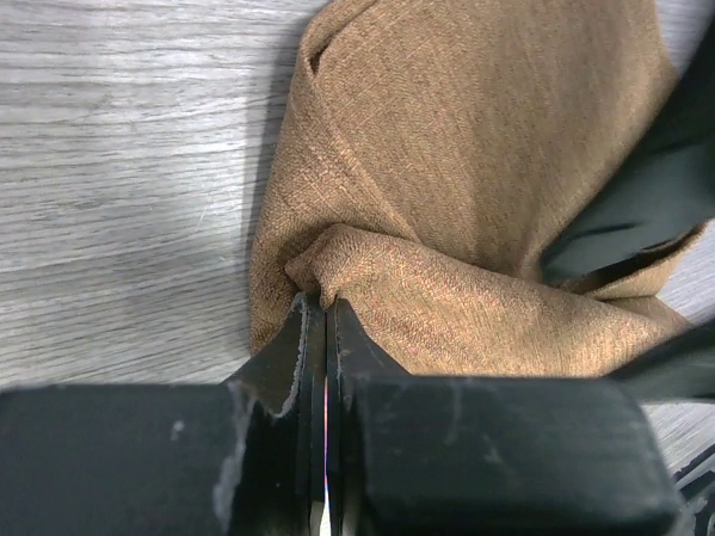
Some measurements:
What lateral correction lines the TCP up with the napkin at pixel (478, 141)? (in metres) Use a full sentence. Seen from the wrist camera, the napkin at pixel (478, 141) is offset from the fingertips by 0.062 m right.
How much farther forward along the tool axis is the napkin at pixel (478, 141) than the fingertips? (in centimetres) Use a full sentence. The napkin at pixel (478, 141) lies ahead of the gripper tips, along the gripper axis, by 7.3 cm.
